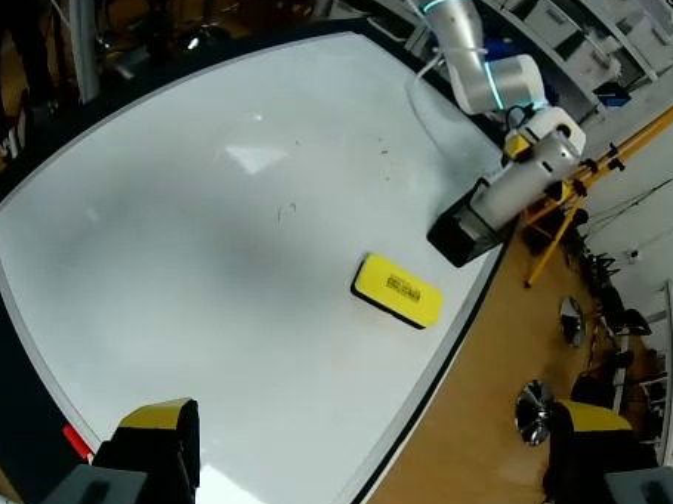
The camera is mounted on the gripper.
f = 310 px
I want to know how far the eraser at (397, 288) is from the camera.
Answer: The eraser at (397, 288) sits about 36 centimeters away.
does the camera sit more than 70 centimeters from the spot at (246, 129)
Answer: No
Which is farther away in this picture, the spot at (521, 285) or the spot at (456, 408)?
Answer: That would be the spot at (521, 285).
